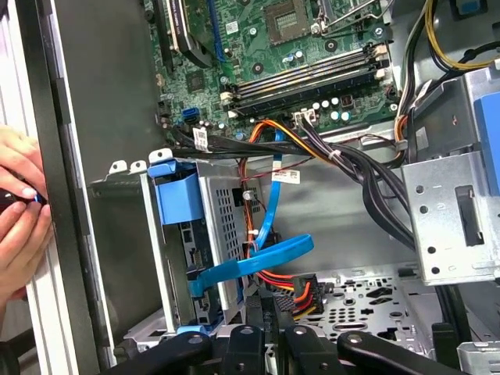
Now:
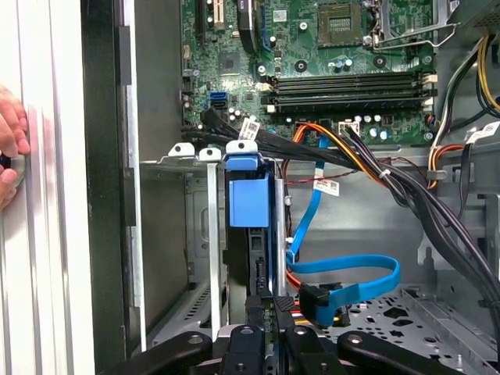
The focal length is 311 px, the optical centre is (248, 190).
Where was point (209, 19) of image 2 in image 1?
[171, 48]
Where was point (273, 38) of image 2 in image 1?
[226, 50]
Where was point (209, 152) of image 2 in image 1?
[138, 165]
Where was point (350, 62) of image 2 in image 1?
[300, 54]
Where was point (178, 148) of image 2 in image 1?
[115, 166]
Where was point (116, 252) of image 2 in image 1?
[76, 257]
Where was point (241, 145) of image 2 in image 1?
[159, 154]
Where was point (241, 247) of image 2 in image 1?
[176, 241]
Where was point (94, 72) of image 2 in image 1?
[42, 119]
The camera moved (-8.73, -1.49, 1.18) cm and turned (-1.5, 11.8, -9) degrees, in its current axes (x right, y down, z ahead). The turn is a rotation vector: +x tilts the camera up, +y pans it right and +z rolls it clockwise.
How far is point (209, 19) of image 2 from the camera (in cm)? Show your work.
Same point in image 1: (171, 48)
Lens distortion: small
Without the rotation = (171, 48) rotated by (1.5, -11.8, 9) degrees = (124, 11)
Shift in x = 124 - 209 = -85 px
Pixels from centre = 124 - 248 = -124 px
Depth = (focal length * move right - pixels from centre * move ahead) / shift = (311 * (-8.73) - (-124) * 1.18) / (-85) = (-2715.03 - (-146.32)) / (-85) = -2568.71 / (-85) = 30.2 cm
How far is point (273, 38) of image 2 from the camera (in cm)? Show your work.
Same point in image 1: (226, 50)
Lens distortion: small
Without the rotation = (226, 50) rotated by (1.5, -11.8, 9) degrees = (184, 29)
Shift in x = 184 - 273 = -89 px
Pixels from centre = 184 - 248 = -64 px
Depth = (focal length * move right - pixels from centre * move ahead) / shift = (311 * (-8.73) - (-64) * 1.18) / (-89) = (-2715.03 - (-75.52)) / (-89) = -2639.51 / (-89) = 29.7 cm
